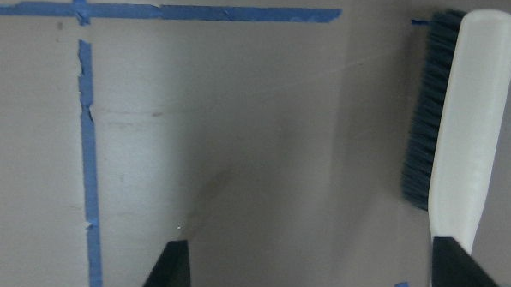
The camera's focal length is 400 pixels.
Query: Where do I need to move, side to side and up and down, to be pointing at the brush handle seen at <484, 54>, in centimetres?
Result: right 10.6 cm and up 7.9 cm
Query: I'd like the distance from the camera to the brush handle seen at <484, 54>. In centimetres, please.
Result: 22.7 cm
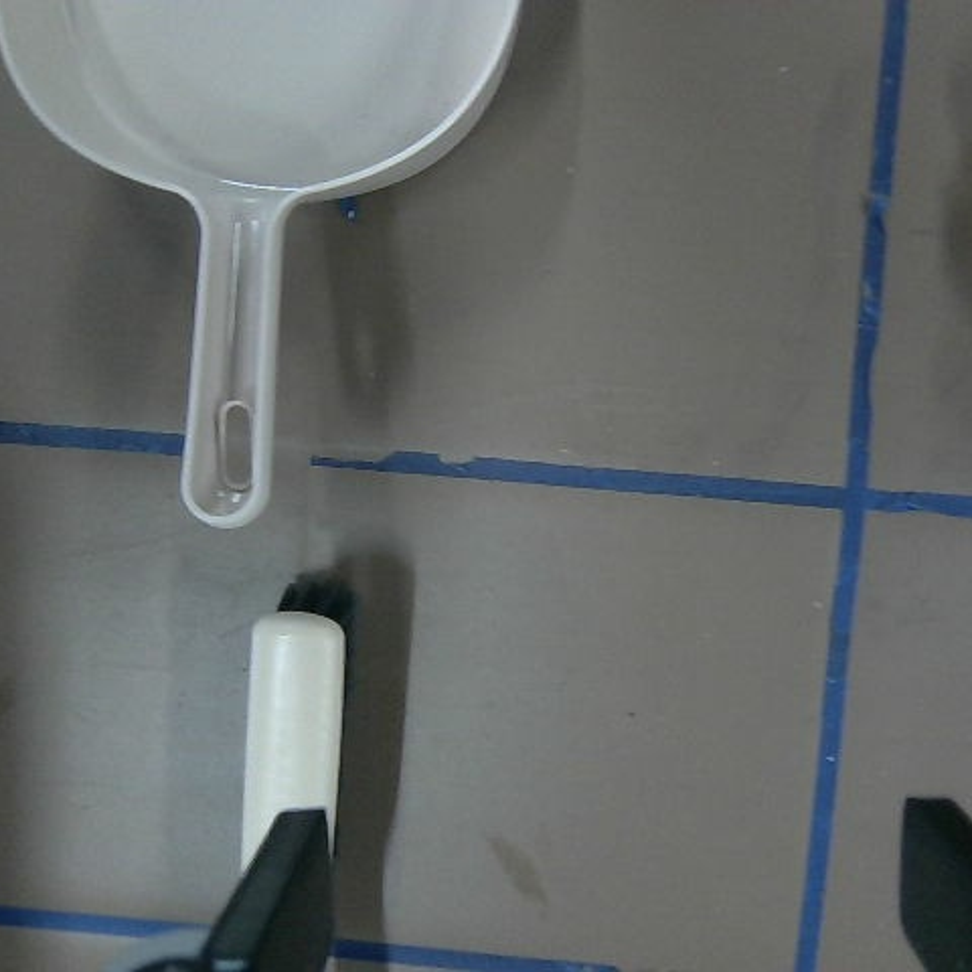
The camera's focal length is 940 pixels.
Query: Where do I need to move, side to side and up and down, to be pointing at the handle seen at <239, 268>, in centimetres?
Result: left 12.9 cm and up 11.9 cm
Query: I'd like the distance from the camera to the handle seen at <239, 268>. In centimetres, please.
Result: 36.7 cm
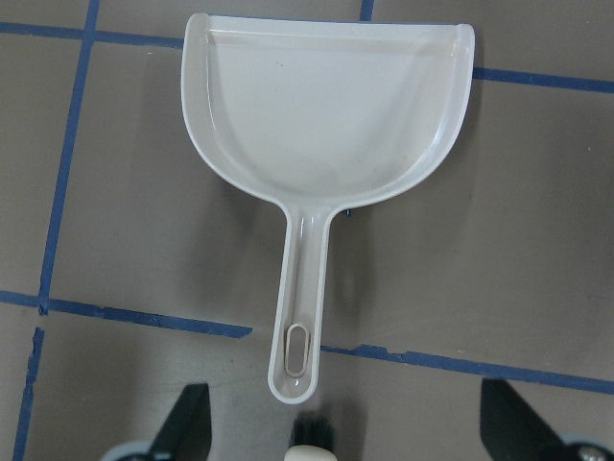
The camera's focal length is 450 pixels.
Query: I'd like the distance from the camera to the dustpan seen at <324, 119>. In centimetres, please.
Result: 37.8 cm
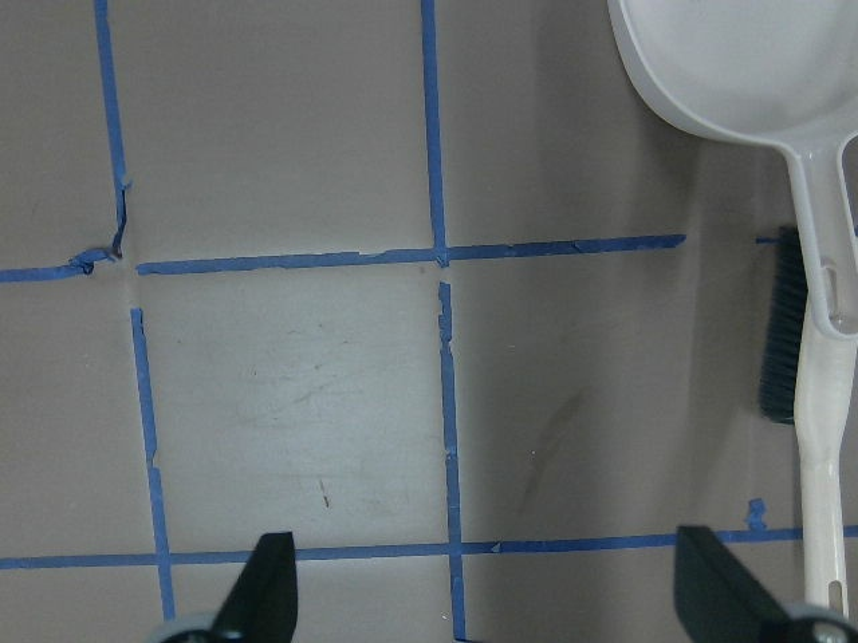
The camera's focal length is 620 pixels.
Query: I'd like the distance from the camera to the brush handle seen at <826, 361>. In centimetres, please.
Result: 42.3 cm
